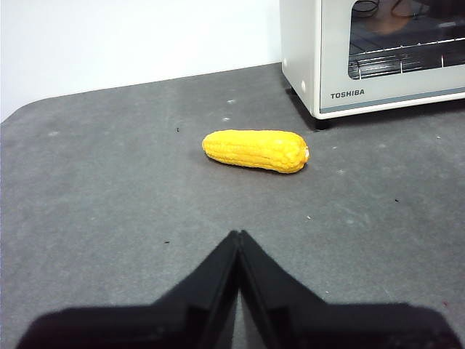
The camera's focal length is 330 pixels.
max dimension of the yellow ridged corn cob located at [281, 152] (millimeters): 131
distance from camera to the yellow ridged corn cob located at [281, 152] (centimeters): 35
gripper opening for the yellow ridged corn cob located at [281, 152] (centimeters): 4
